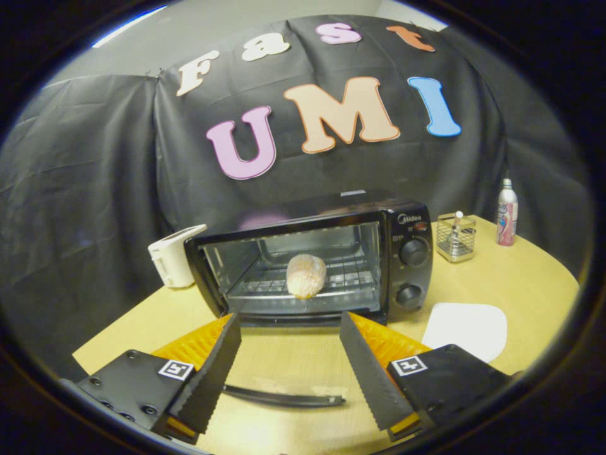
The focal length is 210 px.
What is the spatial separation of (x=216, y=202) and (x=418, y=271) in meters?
0.774

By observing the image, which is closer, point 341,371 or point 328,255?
point 341,371

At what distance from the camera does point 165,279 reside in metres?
0.499

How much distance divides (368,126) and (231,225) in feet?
1.923

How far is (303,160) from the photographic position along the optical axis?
67.8cm

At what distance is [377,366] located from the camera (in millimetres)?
67

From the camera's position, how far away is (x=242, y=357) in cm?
24.5

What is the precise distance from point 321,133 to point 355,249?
460 millimetres

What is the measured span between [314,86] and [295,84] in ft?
0.248

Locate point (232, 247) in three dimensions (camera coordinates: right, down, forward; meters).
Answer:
(-0.129, 0.041, 0.362)

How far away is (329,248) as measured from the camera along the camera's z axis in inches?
18.66

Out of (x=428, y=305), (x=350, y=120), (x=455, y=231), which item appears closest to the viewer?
(x=428, y=305)

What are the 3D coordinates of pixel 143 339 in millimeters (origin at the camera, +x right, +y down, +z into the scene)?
(-340, 271, 276)

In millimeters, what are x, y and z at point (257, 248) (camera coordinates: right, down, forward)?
(-106, 56, 468)

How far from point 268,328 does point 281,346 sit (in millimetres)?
55

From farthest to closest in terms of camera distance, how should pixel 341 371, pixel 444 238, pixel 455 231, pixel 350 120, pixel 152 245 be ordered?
pixel 350 120 → pixel 152 245 → pixel 444 238 → pixel 455 231 → pixel 341 371

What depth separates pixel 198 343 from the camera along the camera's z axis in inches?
3.45

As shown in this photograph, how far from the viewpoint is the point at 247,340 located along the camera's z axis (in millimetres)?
284

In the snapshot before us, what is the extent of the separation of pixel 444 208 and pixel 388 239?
59.6 cm

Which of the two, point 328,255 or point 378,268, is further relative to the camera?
point 328,255

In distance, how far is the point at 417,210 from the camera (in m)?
0.208

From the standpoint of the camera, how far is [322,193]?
704 millimetres

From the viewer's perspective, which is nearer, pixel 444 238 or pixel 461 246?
pixel 461 246
